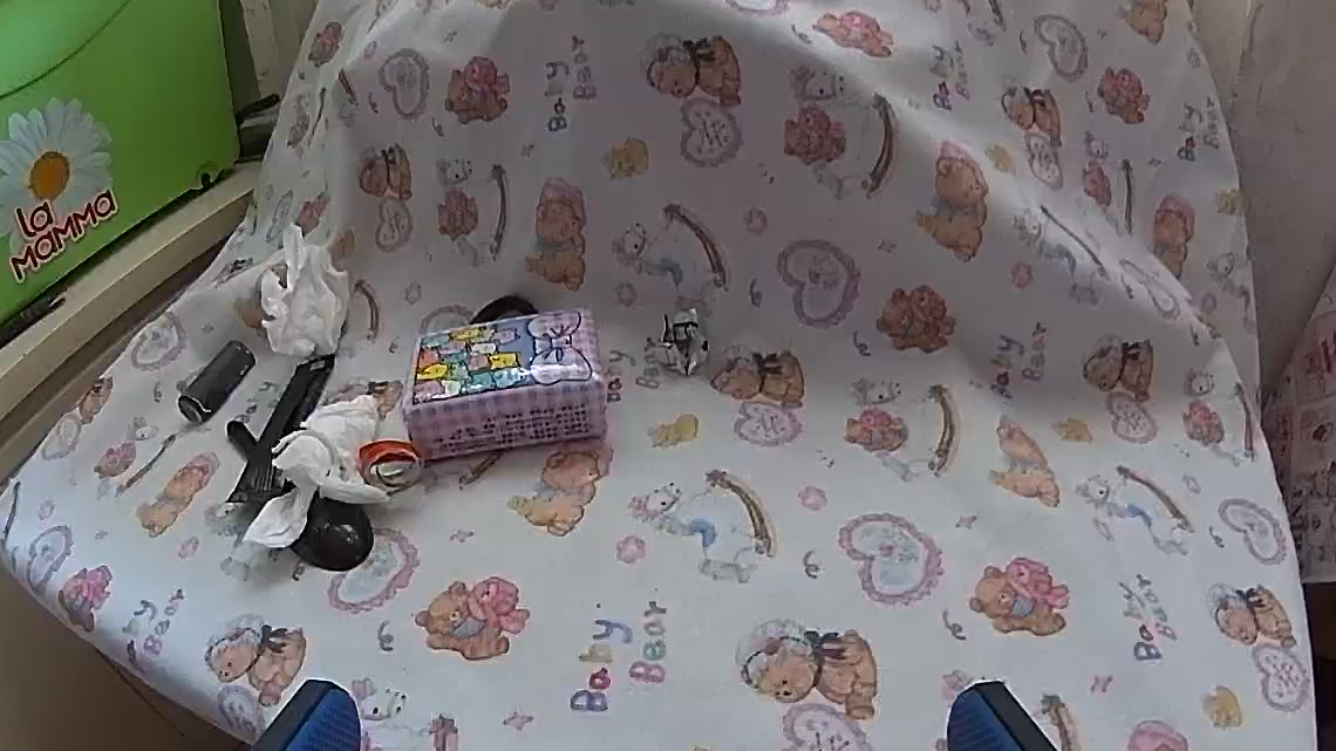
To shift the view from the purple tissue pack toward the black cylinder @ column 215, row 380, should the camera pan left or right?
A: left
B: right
A
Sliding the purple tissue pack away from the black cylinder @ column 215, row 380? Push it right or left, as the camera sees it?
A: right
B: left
A
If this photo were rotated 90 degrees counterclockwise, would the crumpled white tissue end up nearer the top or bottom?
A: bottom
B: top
A
